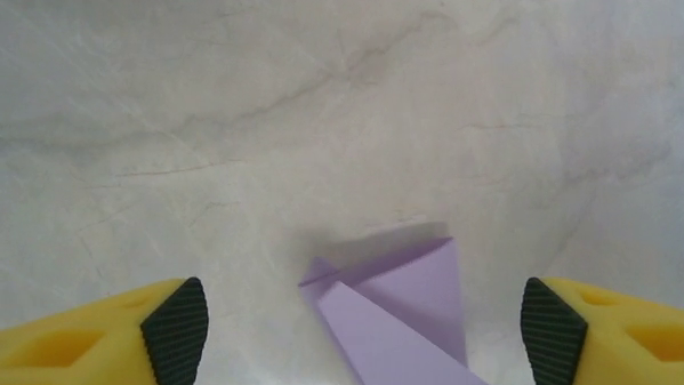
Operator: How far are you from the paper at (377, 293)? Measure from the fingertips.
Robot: roughly 11 centimetres
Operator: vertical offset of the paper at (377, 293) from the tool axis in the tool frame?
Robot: 8 centimetres down
